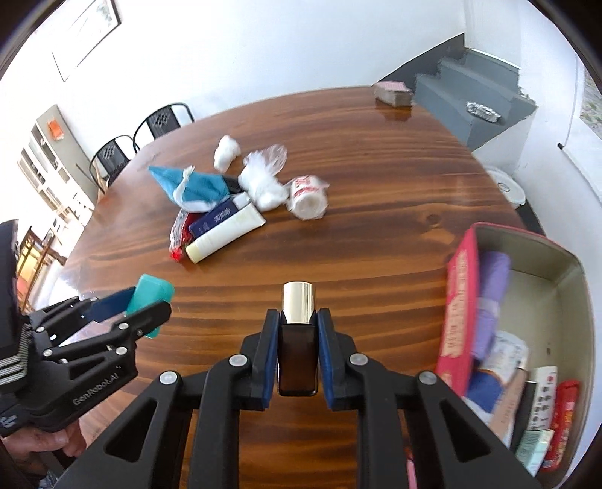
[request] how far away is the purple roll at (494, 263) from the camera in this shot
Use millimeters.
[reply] 155 mm.
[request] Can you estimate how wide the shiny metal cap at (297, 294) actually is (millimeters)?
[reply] 16 mm.
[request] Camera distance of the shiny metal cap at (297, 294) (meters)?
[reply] 0.117 m.
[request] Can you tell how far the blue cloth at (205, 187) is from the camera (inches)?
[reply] 11.0 in.
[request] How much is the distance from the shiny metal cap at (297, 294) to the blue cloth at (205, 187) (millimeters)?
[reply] 232 mm.
